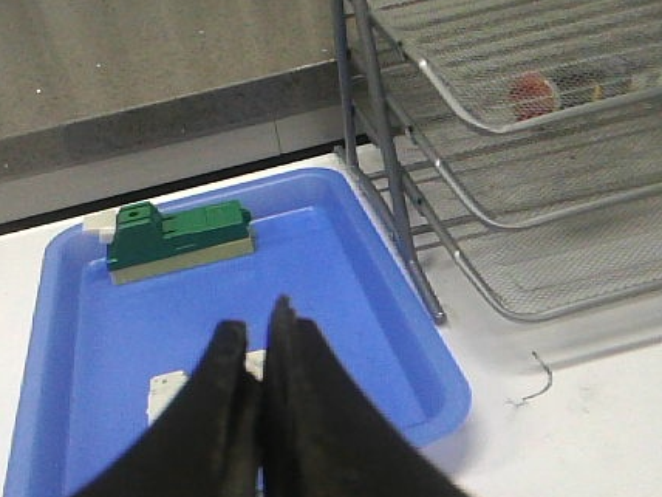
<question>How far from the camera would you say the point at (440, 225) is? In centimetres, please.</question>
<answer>About 48.5 cm from the camera.</answer>
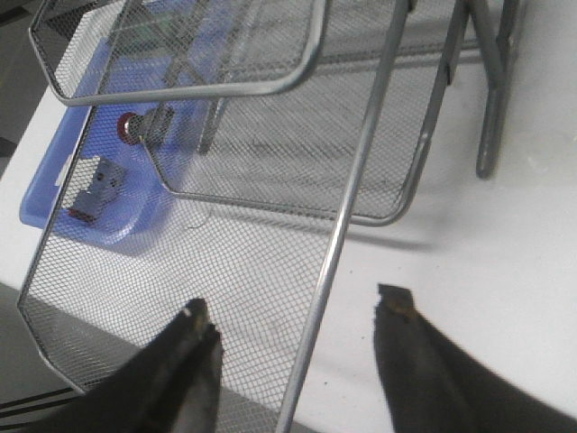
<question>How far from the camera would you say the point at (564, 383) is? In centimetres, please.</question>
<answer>About 21.8 cm from the camera.</answer>
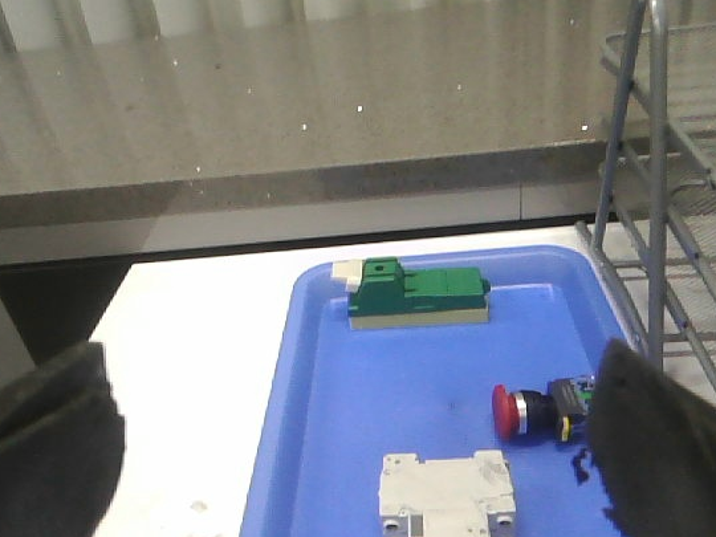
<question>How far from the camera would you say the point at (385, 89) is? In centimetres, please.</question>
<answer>About 78.9 cm from the camera.</answer>
